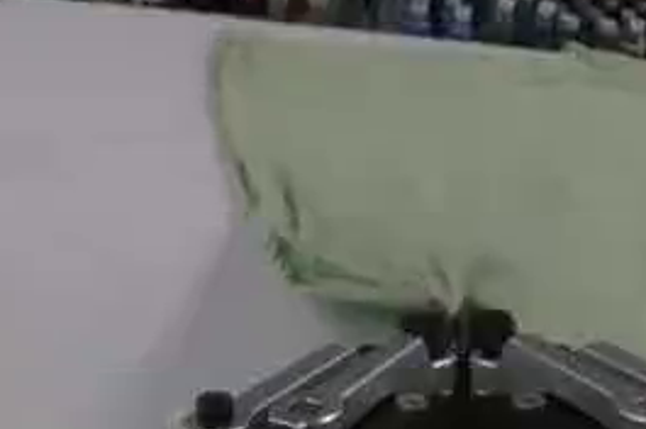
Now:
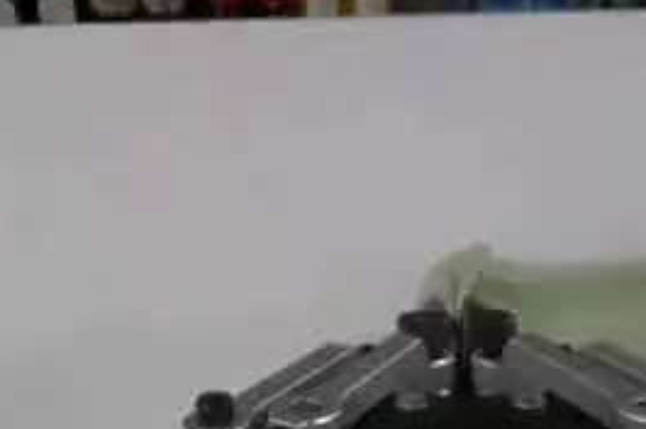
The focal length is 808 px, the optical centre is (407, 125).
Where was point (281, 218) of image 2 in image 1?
[209, 101]
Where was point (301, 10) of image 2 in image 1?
hidden
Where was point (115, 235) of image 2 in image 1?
[121, 95]
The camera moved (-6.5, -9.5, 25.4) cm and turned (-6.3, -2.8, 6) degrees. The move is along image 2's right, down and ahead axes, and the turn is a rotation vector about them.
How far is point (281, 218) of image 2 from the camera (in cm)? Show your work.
Match in image 1: (209, 101)
Lens distortion: small
With the camera's turn undone = (209, 101) rotated by (6.3, 2.8, -6) degrees = (243, 31)
Shift in y = 31 - 218 = -187 px
Pixels from centre = 31 - 125 = -94 px
Depth = (focal length * move down - pixels from centre * move ahead) / shift = (808 * (-9.5) - (-94) * 25.4) / (-187) = (-7676 - (-2387.6)) / (-187) = -5288.4 / (-187) = 28.3 cm
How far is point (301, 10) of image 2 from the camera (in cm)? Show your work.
Match in image 1: hidden, so can't triangulate
Depth by eye: about 116.7 cm
